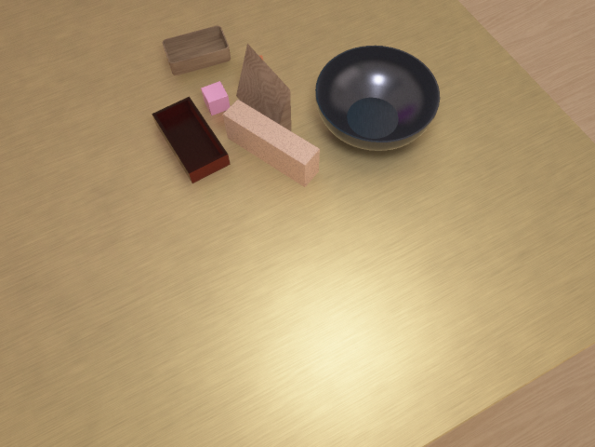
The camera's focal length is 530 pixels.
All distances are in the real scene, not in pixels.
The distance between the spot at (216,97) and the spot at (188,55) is 14.5 centimeters.
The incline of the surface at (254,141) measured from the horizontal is 90 degrees.
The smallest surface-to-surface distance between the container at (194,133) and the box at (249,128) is 2.1 centimeters.
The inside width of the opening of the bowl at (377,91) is 19.1 centimeters.
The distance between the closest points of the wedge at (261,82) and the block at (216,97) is 2.0 centimeters.
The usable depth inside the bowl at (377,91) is 6.6 centimeters.
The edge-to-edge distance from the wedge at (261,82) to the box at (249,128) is 0.6 centimeters.
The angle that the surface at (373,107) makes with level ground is 0 degrees.
